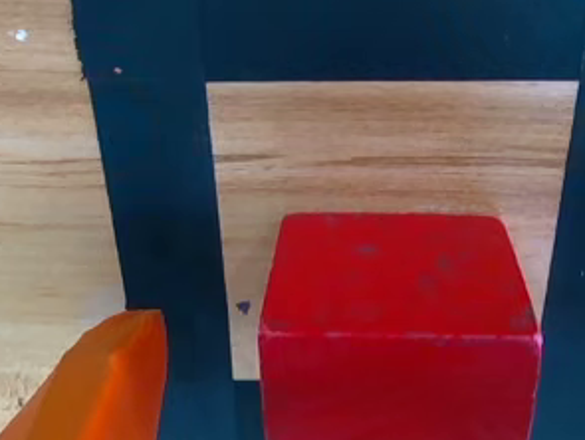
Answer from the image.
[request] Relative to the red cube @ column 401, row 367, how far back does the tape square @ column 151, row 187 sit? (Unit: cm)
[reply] 4.1 cm
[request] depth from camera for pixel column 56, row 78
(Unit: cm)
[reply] 13.7 cm
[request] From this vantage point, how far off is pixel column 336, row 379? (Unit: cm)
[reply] 10.6 cm
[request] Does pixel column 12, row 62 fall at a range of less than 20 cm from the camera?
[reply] yes
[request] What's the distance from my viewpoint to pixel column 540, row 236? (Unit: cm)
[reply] 14.1 cm
